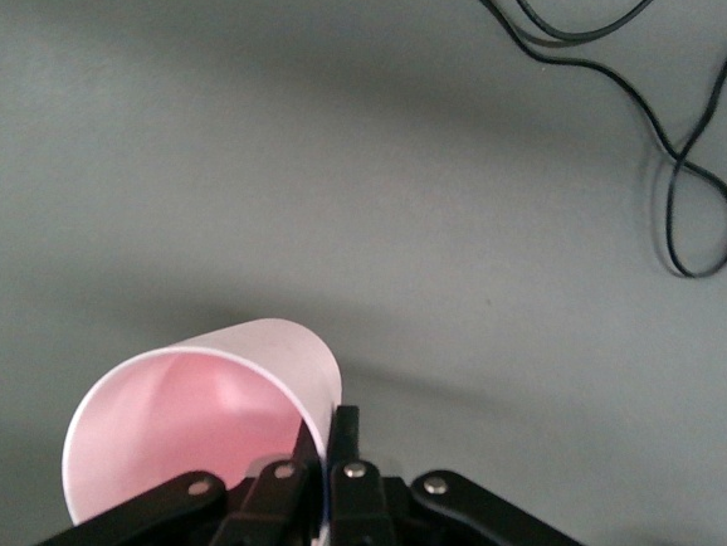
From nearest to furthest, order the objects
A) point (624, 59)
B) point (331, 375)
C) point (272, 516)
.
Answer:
point (272, 516)
point (331, 375)
point (624, 59)

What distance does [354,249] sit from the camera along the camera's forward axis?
1.046ft

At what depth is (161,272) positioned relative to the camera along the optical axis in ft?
1.056

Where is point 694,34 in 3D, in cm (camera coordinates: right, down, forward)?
(20.7, -14.9, 30.5)

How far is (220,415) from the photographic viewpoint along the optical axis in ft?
0.647

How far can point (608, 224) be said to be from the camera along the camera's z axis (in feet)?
1.032

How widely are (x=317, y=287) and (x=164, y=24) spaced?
7.79 inches

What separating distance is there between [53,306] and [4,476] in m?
0.128

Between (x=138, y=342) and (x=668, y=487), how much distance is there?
14.51 inches

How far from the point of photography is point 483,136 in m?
0.312

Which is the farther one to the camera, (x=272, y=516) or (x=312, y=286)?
(x=312, y=286)

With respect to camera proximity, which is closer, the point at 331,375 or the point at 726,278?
the point at 331,375

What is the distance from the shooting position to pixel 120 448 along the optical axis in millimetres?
148

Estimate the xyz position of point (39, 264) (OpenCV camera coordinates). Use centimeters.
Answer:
(-22.0, -0.6, 32.3)

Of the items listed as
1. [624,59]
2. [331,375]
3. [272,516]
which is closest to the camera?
[272,516]

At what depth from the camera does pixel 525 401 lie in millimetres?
325

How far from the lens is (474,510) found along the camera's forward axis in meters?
0.102

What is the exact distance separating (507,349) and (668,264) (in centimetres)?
11.7

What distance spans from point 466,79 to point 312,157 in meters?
0.110

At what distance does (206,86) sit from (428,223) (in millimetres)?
169

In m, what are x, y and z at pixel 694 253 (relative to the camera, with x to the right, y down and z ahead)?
(0.213, -0.013, 0.315)

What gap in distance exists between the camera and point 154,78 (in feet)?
1.025
